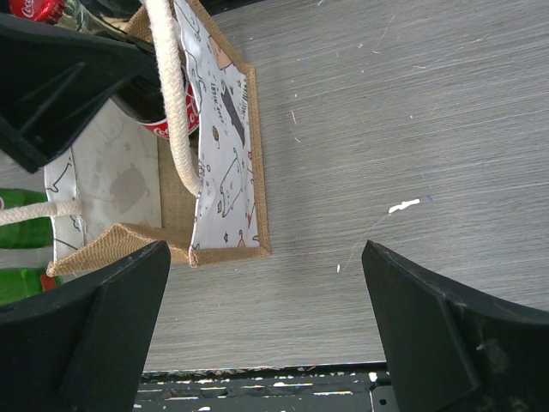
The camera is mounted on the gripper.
how much to nudge the hand left or right for the green bottle @ (33, 233)
Use mm. Should be 258 millimeters left.
How far left or right of the fingertips is the beverage bottle @ (138, 98)? Use mm. I'd say 89 millimeters left.
Is the separation between the canvas bag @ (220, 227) and the tool tip below 90 millimeters? No.
